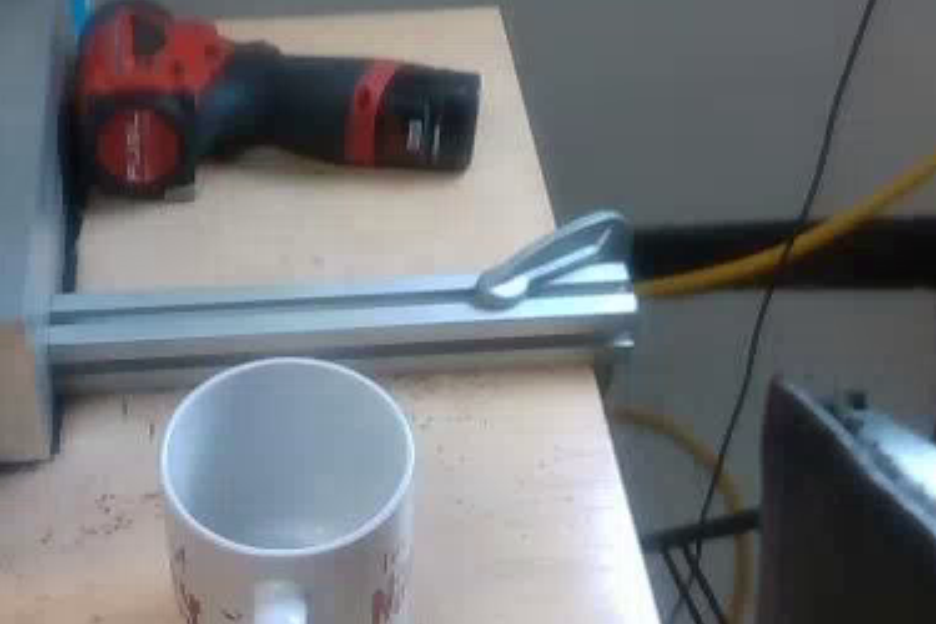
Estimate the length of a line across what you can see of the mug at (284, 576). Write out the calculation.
Actual size ≈ 7.6 cm
Endpoints: (170, 576), (410, 576)
Apparent size = 410 - 170 = 240 px
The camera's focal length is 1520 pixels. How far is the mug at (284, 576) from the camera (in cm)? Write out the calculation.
Depth = focal length * actual size / apparent size = 1520 * 7.6 / 240 = 48.1 cm
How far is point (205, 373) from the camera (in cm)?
61.2
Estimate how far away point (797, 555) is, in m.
0.103
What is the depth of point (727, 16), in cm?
139.1
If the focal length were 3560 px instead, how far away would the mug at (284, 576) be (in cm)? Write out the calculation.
Depth = focal length * actual size / apparent size = 3560 * 7.6 / 240 = 112.7 cm
